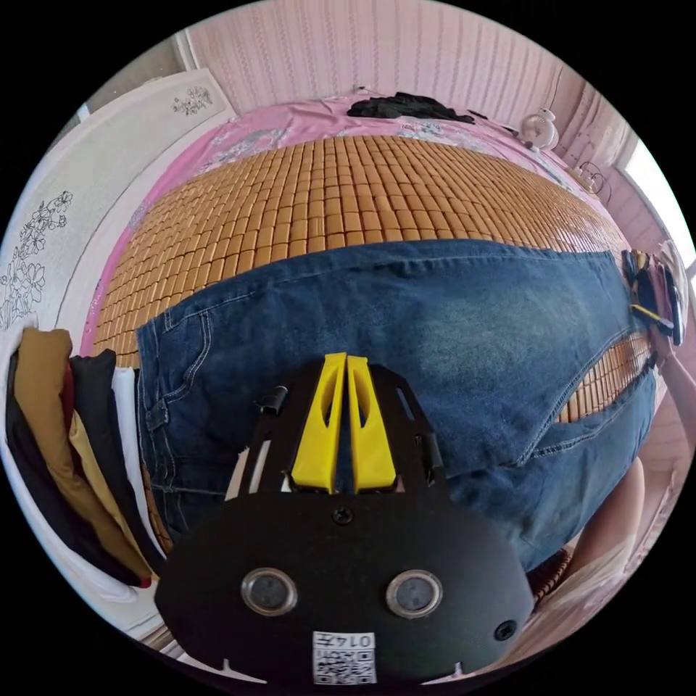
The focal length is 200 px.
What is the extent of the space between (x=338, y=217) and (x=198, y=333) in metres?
0.232

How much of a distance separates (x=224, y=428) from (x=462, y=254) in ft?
1.037

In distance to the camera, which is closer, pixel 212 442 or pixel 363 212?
pixel 212 442

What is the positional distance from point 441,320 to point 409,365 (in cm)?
5.7

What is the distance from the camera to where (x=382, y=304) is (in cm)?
18.8

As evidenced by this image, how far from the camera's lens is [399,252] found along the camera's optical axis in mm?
209

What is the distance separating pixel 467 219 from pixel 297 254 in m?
0.261

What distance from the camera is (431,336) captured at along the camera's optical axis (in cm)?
17.7

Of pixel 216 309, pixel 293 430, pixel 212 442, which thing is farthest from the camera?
pixel 216 309

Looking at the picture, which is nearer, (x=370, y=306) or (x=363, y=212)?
(x=370, y=306)

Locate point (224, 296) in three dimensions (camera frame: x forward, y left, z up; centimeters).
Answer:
(20.2, 14.3, 6.6)

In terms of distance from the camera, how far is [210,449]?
0.153m

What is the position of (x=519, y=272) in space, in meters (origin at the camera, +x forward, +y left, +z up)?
(0.199, -0.223, 0.108)

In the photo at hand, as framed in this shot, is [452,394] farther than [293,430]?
Yes

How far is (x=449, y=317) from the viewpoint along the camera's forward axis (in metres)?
0.182

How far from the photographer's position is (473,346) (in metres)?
0.173

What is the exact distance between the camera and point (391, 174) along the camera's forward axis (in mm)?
274

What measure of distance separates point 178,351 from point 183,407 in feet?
0.214

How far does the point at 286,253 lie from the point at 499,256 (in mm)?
279

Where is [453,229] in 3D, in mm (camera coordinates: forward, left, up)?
(236, -148, 179)

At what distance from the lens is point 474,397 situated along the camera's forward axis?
6.36 inches

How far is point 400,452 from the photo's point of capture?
0.068 meters

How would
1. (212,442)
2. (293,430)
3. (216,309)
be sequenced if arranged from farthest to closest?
(216,309)
(212,442)
(293,430)
